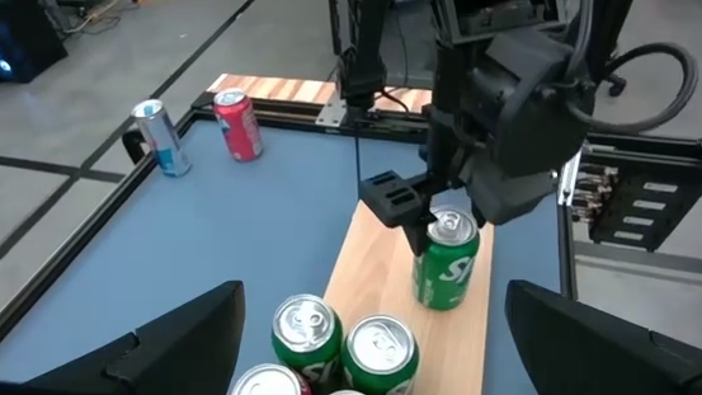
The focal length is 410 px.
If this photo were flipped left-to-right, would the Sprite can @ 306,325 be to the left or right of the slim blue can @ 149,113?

left

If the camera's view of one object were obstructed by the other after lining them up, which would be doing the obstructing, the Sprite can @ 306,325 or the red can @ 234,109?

the Sprite can

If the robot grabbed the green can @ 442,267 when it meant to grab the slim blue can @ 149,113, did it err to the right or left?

right

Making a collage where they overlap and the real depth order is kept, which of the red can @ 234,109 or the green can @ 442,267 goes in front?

the green can

